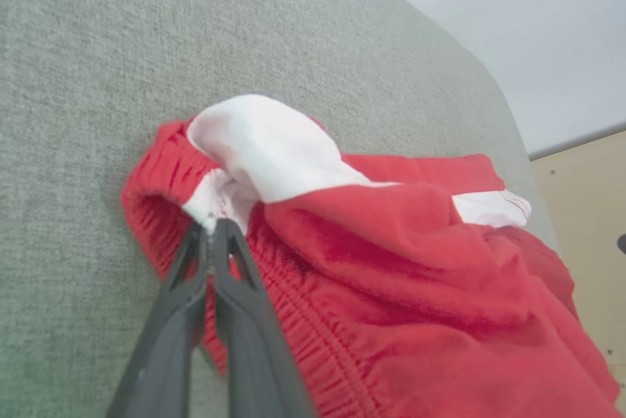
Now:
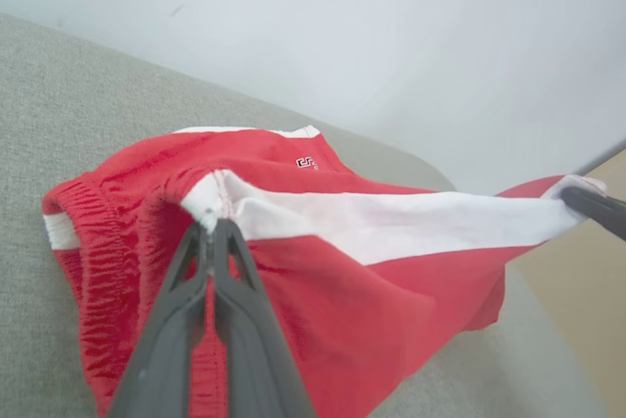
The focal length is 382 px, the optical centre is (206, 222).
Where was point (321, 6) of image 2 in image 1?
out of view
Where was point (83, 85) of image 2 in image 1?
out of view
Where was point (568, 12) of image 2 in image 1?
out of view
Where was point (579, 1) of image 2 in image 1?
out of view
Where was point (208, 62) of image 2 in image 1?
out of view
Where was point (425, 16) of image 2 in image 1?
out of view
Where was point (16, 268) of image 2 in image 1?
out of view
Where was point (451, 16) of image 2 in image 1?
out of view
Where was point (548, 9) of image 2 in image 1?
out of view
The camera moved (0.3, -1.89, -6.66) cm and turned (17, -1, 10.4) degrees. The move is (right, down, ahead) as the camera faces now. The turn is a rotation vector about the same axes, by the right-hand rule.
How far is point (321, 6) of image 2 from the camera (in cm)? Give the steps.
Match in image 1: out of view, so can't triangulate
Depth by eye ≈ 50.2 cm
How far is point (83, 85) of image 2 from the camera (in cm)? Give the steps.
Match in image 1: out of view, so can't triangulate
Depth by eye ≈ 26.8 cm
